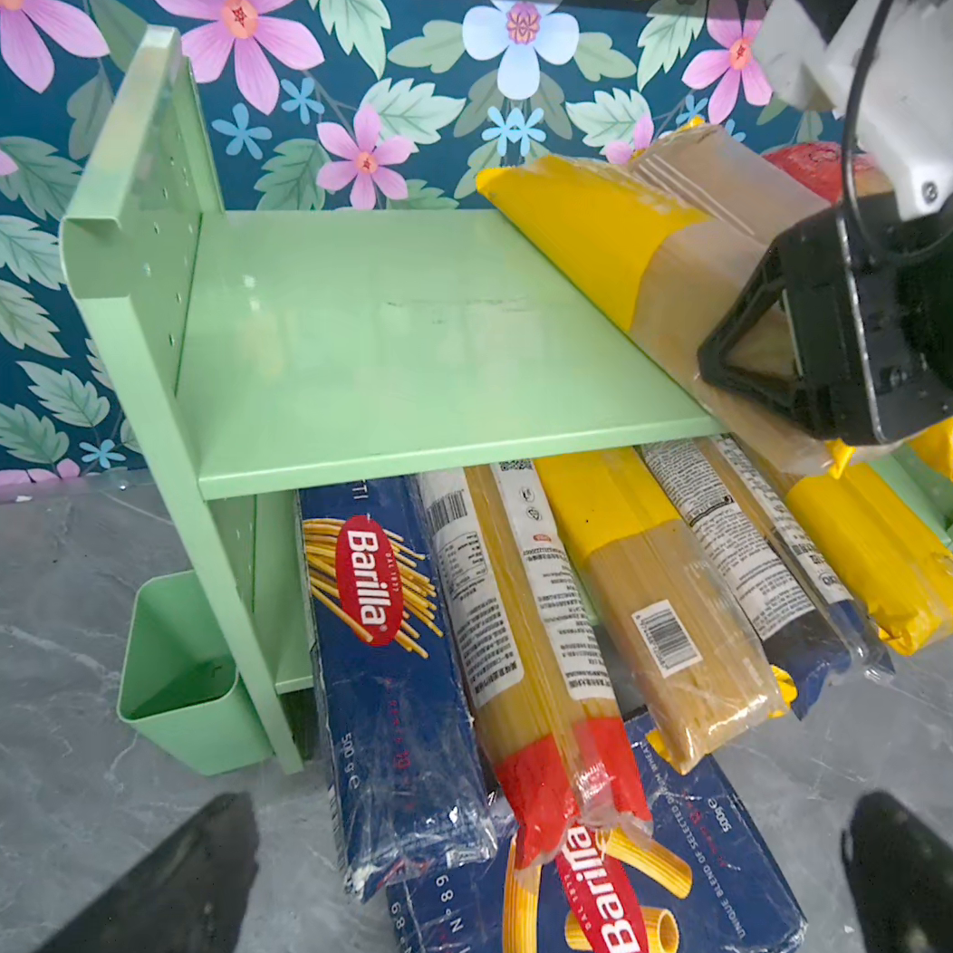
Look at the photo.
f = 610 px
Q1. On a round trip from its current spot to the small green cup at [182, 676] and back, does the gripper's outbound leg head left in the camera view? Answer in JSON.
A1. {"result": "yes"}

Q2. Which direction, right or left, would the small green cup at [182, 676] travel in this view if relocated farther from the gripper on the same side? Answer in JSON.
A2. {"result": "left"}

